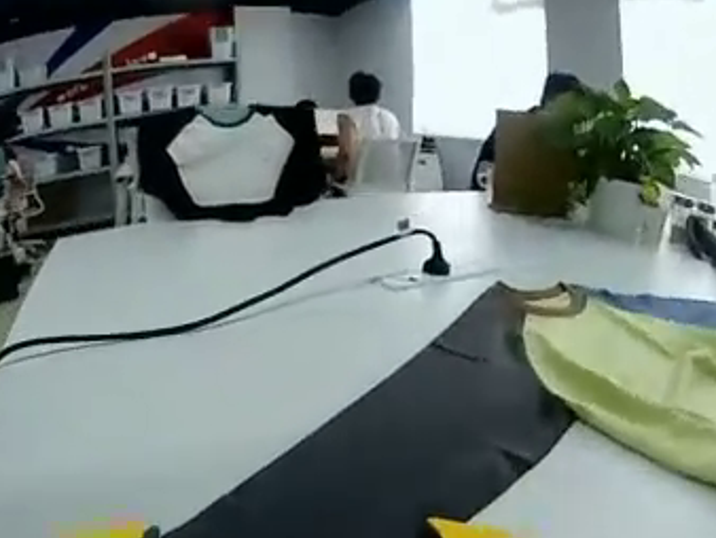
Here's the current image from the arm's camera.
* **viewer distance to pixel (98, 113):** 4.04 m
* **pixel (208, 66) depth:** 4.53 m
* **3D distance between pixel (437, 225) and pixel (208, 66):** 4.66 m
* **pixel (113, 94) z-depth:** 4.07 m
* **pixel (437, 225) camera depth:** 0.87 m
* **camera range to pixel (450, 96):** 3.84 m
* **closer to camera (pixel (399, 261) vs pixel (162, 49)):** Pixel (399, 261)
